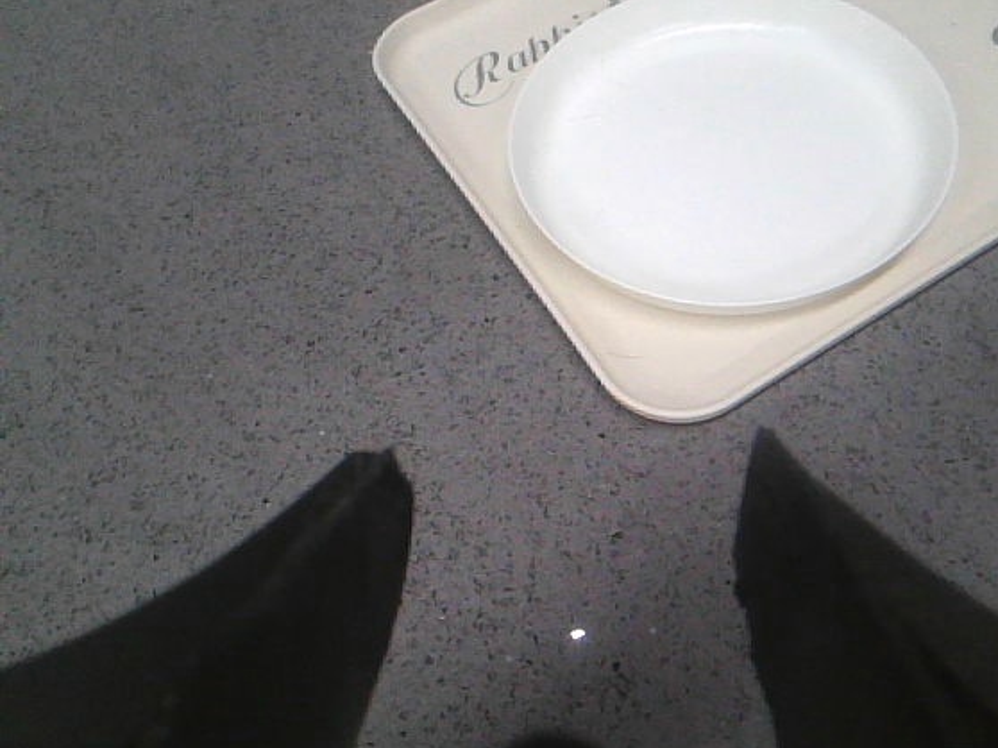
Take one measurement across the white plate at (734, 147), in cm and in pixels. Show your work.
Physical size ≈ 18.1 cm
Edges: (510, 147), (955, 147)
Apparent size = 955 − 510 = 445 px
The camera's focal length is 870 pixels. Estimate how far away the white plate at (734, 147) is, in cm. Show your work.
Depth = focal length × physical size ÷ apparent size = 870 × 18.1 ÷ 445 = 35.4 cm
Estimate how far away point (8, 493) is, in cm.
33.3
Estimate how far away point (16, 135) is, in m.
0.445
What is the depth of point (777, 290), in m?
0.340
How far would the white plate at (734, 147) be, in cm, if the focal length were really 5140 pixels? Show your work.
Depth = focal length × physical size ÷ apparent size = 5140 × 18.1 ÷ 445 = 209.1 cm
